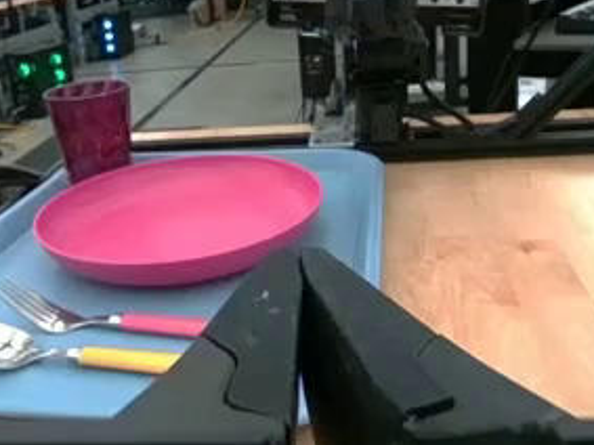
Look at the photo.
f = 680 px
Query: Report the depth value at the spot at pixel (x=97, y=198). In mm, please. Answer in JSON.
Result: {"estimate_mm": 647}
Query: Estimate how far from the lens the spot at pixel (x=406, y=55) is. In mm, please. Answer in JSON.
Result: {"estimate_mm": 700}
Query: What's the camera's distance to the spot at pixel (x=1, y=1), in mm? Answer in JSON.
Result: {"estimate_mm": 4766}
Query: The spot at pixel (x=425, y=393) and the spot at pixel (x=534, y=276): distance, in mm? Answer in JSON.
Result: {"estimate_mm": 468}
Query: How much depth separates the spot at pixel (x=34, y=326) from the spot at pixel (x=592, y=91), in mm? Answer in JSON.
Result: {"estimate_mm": 446}
